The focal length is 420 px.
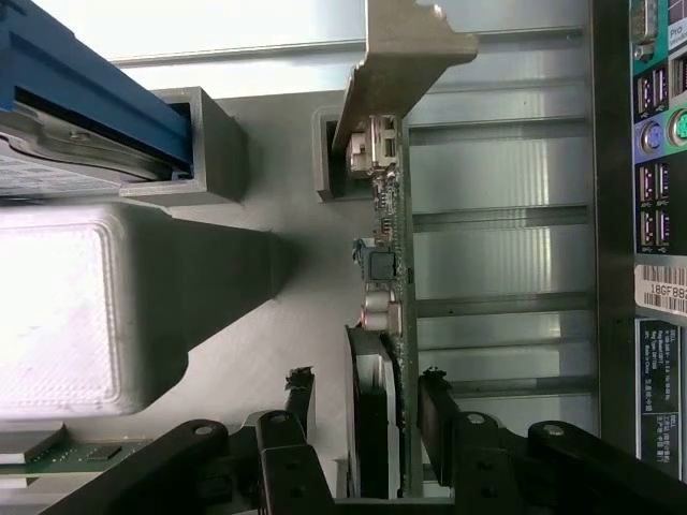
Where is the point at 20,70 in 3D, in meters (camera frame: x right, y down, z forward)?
(-0.060, -0.036, 0.078)

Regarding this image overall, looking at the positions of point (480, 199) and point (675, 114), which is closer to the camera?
point (675, 114)

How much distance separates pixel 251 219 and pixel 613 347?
168 millimetres

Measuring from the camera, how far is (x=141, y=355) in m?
0.055

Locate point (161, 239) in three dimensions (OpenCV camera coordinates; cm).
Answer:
(-2.7, -0.3, 6.3)

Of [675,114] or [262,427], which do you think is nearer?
[262,427]

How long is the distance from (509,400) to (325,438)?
0.088 meters

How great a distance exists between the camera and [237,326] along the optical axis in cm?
19.6

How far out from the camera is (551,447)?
0.304ft

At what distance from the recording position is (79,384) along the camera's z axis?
5.3 cm

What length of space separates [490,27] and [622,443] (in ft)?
0.630

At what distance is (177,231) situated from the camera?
0.071 metres

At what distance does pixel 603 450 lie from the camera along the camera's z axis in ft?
0.297

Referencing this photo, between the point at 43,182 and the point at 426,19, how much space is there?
0.143 metres

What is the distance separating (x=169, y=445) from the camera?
93mm

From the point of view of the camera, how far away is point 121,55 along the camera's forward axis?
0.649 ft

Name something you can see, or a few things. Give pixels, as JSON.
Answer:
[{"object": "gpu", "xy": [390, 251]}]

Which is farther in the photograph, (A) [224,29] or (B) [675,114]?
(A) [224,29]
